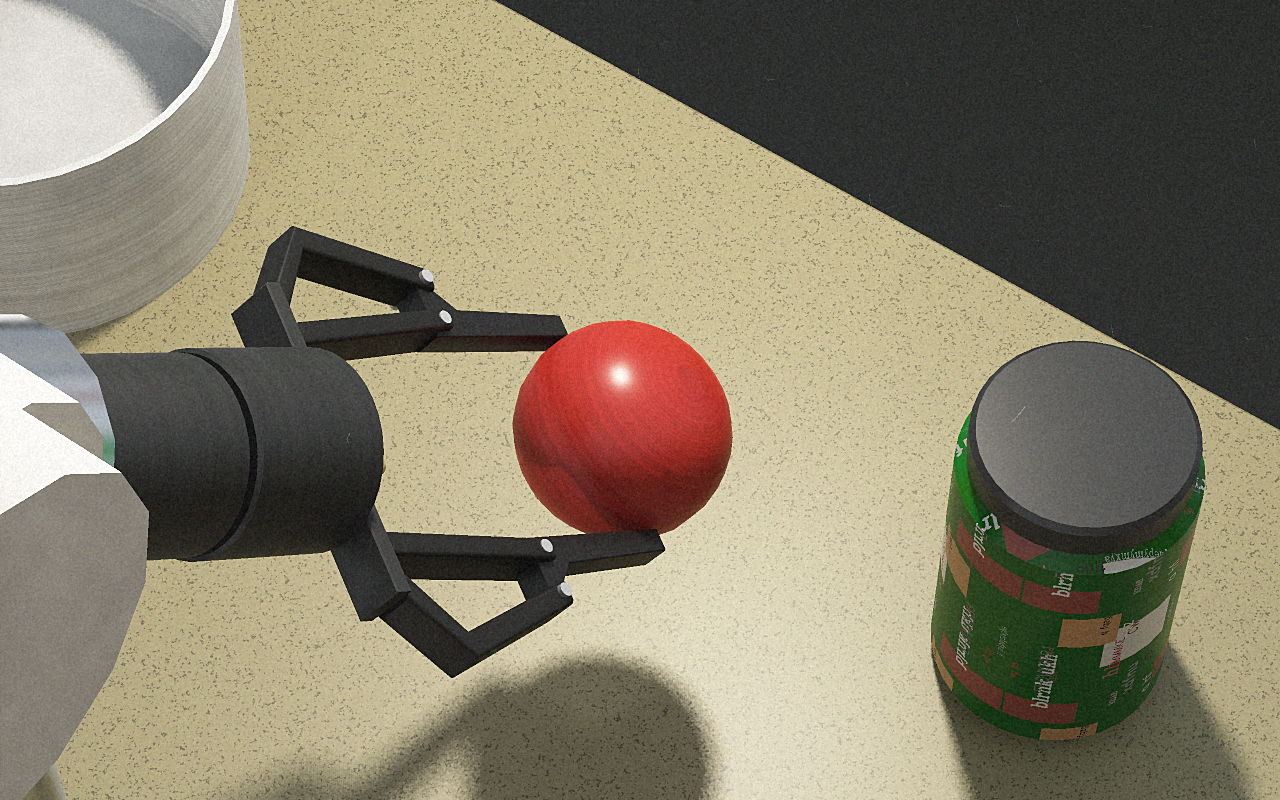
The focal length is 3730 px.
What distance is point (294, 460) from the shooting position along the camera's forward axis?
1.04 metres

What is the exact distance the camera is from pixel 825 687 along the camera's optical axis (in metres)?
1.27

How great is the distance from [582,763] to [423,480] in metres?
0.13

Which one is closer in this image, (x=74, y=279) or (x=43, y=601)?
(x=43, y=601)

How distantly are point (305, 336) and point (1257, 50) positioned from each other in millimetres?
1398

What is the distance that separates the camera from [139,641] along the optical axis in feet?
4.21

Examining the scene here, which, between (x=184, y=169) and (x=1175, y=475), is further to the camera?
(x=184, y=169)

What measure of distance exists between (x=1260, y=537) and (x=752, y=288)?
206 mm

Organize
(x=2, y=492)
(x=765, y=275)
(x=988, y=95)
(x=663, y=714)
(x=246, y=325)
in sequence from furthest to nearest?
1. (x=988, y=95)
2. (x=765, y=275)
3. (x=663, y=714)
4. (x=246, y=325)
5. (x=2, y=492)

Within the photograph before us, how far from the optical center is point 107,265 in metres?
1.33

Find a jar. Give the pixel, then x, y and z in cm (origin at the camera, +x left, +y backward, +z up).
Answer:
(1066, 539), at (-13.2, -115.7, -4.3)

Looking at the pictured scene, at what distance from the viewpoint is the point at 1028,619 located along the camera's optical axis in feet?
3.92

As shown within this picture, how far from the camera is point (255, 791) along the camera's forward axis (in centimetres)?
125.1

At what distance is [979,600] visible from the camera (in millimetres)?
1207

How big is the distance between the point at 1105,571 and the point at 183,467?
1.025ft

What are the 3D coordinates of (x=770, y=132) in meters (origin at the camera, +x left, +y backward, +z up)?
(-0.082, -2.355, 0.169)

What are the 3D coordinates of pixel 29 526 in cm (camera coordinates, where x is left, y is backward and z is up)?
(12.3, -75.0, -2.5)

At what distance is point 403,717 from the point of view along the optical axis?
1.27m
